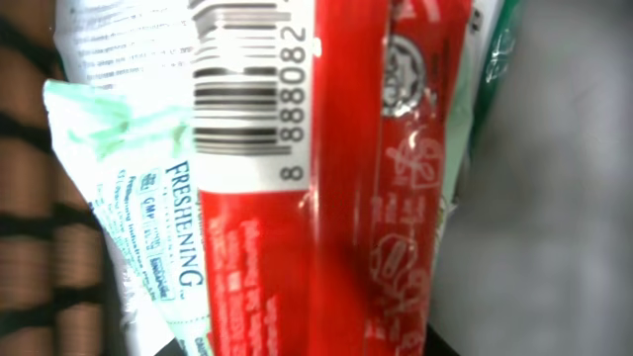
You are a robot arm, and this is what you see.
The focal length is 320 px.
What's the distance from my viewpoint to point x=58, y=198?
13.3 cm
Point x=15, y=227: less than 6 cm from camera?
no
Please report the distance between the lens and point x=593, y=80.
12.7 cm
